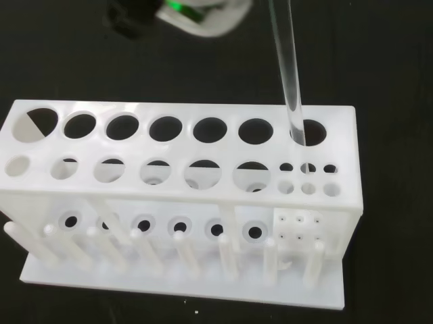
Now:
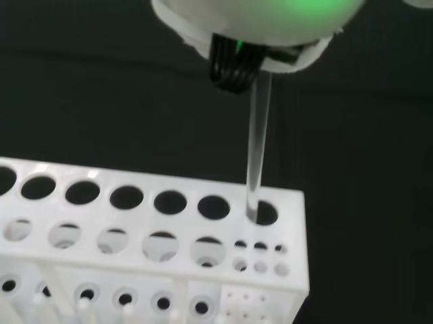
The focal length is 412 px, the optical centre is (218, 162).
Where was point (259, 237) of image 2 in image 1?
[306, 159]
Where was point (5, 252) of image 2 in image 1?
[56, 190]
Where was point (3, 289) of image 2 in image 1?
[66, 225]
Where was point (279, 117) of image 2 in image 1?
[328, 29]
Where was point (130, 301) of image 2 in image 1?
[183, 229]
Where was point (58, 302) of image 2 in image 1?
[115, 233]
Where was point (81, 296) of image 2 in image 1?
[137, 227]
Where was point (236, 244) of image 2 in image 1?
[281, 167]
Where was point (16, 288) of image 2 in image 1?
[77, 223]
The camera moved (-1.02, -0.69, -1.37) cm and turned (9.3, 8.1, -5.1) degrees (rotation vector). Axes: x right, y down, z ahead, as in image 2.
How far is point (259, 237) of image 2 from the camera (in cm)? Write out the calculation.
In image 1: (306, 159)
Lens distortion: small
Corrected for the turn = (306, 159) rotated by (-9.3, -8.1, 5.1) degrees = (244, 231)
Parallax in x = 244 - 259 = -15 px
Pixels from centre = 244 - 218 = 26 px
Depth = (focal length * move right - pixels from centre * move ahead) / parallax = (412 * (-1.02) - 26 * (-1.37)) / (-15) = (-420.24 - (-35.62)) / (-15) = -384.62 / (-15) = 25.6 cm
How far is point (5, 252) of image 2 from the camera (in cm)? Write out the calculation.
In image 1: (56, 190)
Lens distortion: small
Corrected for the turn = (56, 190) rotated by (-9.3, -8.1, 5.1) degrees = (-26, 244)
Parallax in x = -26 - 5 = -31 px
Pixels from centre = -26 - 218 = -244 px
Depth = (focal length * move right - pixels from centre * move ahead) / parallax = (412 * (-1.02) - (-244) * (-1.37)) / (-31) = (-420.24 - 334.28) / (-31) = -754.52 / (-31) = 24.3 cm
